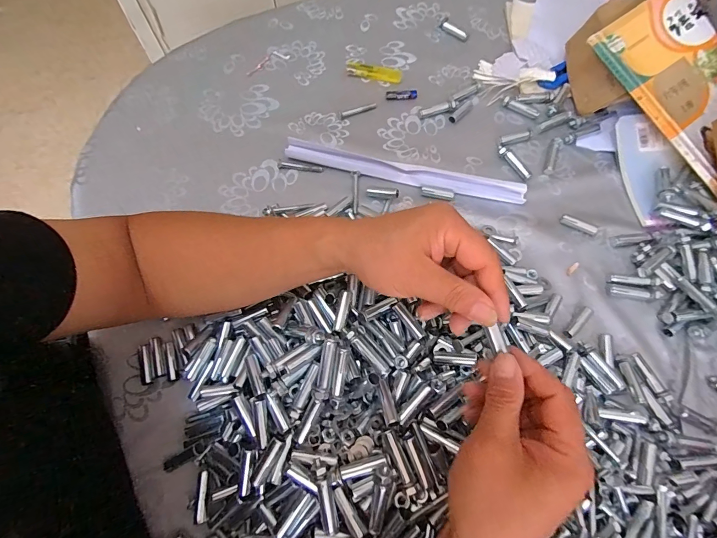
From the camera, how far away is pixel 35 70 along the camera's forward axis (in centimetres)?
140.5

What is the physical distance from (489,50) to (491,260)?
43.5 centimetres

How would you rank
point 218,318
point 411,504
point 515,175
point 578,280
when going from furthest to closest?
point 515,175 → point 578,280 → point 218,318 → point 411,504

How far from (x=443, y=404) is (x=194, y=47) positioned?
1.891ft

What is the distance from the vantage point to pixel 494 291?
251 mm

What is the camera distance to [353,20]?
0.558 m

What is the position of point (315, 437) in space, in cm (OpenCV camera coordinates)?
(-3.7, 14.6, 31.5)

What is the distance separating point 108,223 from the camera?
309mm

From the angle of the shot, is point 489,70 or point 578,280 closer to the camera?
point 578,280

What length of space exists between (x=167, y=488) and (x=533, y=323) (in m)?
0.379

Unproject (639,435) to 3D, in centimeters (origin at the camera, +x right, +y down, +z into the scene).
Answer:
(26.3, 15.6, 34.0)

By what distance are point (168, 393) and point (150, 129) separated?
337mm

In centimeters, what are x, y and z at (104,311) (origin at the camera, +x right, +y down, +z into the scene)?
(-20.4, 3.4, 29.2)

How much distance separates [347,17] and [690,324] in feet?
1.978

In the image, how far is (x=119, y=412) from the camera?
1.154ft

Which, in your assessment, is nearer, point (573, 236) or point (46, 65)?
point (573, 236)

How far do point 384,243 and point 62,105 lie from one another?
5.683 feet

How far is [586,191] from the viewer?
1.478 feet

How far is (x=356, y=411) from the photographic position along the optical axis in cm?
31.9

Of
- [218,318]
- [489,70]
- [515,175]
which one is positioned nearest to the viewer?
[218,318]

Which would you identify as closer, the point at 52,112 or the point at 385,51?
the point at 385,51

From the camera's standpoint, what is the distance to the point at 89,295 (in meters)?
0.275

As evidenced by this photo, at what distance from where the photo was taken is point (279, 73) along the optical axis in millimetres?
514
